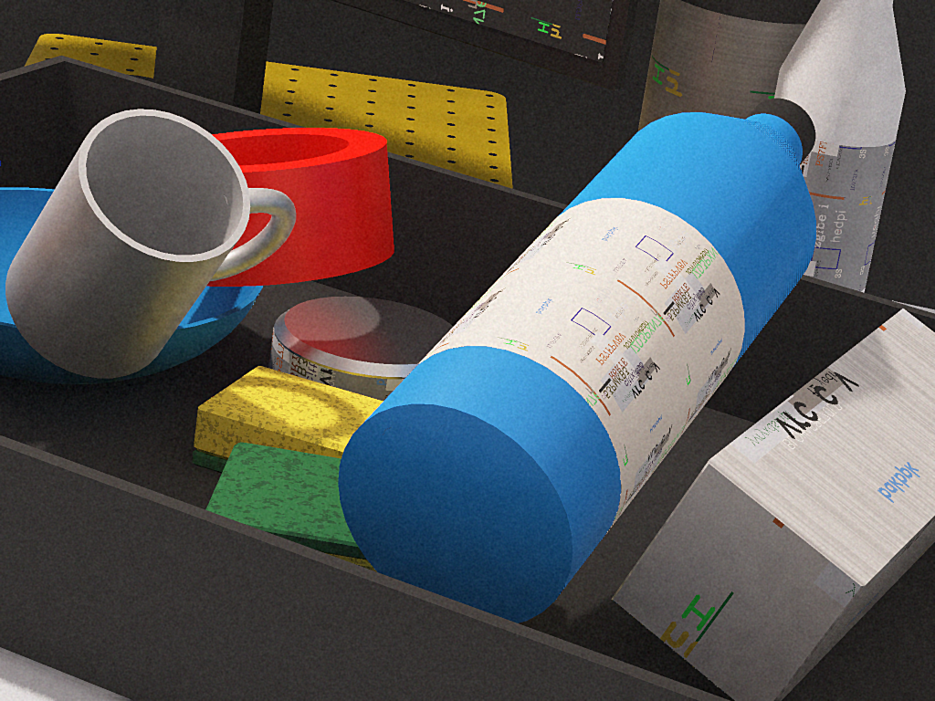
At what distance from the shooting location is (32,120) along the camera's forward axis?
135.7 cm

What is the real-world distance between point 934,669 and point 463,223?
353 mm

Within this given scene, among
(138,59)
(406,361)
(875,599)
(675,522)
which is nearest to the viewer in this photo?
(675,522)

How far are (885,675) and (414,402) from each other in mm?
235

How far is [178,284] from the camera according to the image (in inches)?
41.56

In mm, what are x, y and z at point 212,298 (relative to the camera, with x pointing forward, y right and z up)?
(1235, -114, 23)

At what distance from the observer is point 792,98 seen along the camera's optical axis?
4.231 ft

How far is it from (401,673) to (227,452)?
244 millimetres

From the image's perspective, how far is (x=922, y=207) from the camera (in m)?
1.721

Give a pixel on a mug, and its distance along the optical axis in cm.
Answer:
(121, 283), 105.2 cm

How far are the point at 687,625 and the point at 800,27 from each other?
16.98 inches

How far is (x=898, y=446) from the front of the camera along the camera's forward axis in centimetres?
104.2

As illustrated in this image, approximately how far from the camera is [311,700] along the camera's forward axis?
0.905 m

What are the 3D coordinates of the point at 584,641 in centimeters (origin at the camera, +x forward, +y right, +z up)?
(102.2, 4.3, -10.8)

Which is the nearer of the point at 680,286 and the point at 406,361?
the point at 680,286

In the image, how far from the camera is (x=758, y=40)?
4.335ft

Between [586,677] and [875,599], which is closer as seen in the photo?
[586,677]

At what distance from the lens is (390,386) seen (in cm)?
115.4
